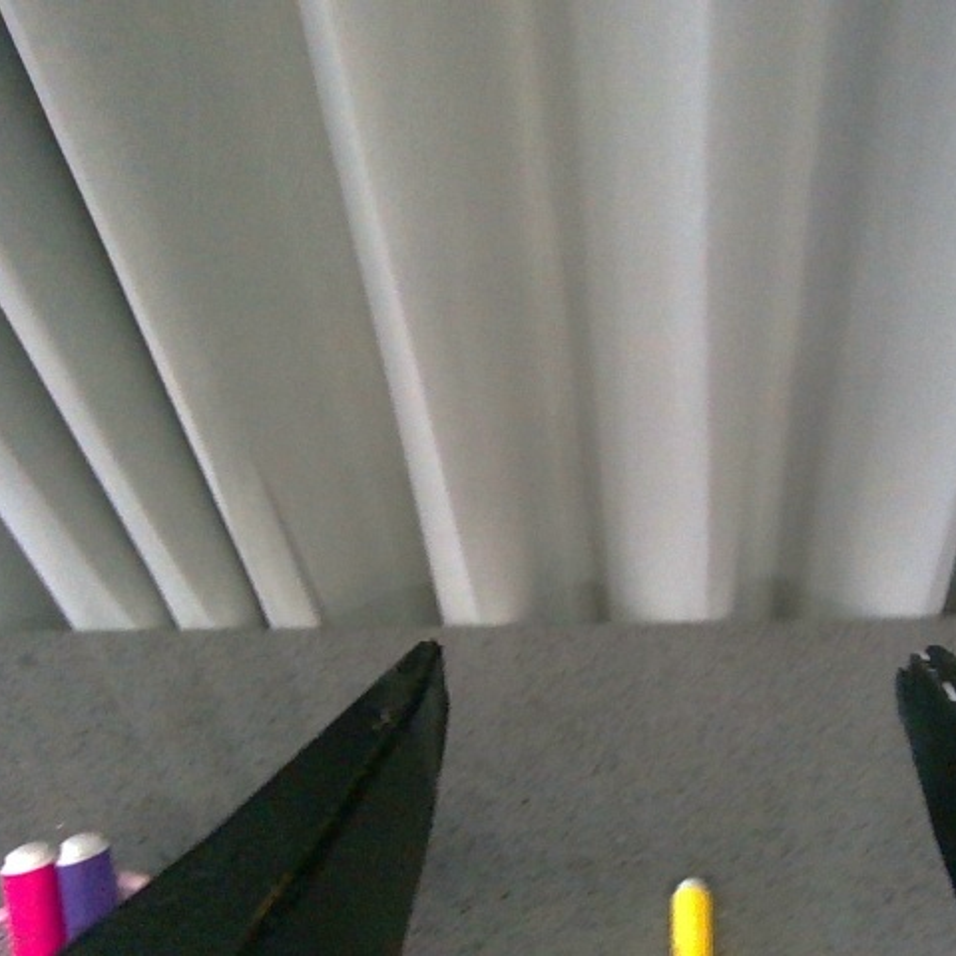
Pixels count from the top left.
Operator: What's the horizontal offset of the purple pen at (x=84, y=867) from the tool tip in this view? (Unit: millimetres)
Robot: left by 184
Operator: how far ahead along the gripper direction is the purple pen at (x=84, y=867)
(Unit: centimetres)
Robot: 9.1
